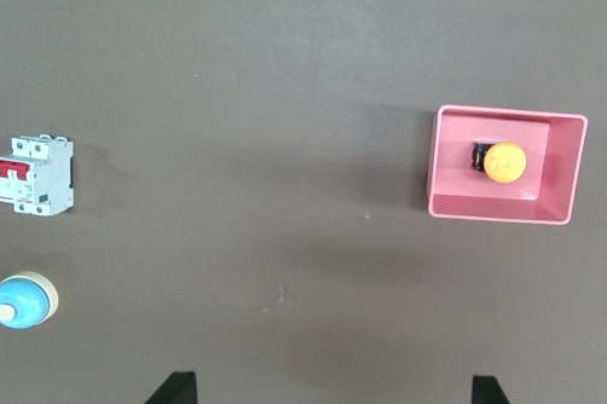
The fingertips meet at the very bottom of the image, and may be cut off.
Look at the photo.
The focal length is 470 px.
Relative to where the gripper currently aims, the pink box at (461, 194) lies 0.118 m to the right and 0.043 m up.
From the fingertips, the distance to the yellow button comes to 0.332 m.
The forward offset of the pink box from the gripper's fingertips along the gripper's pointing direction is 0.371 m.
